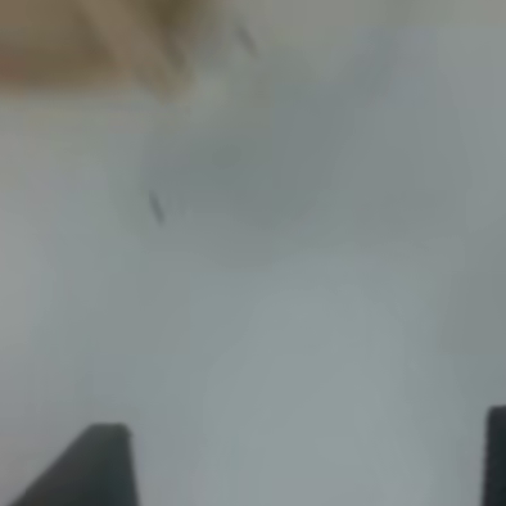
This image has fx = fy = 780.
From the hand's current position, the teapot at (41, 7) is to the left.
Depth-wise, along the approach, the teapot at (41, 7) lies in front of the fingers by 14 cm.
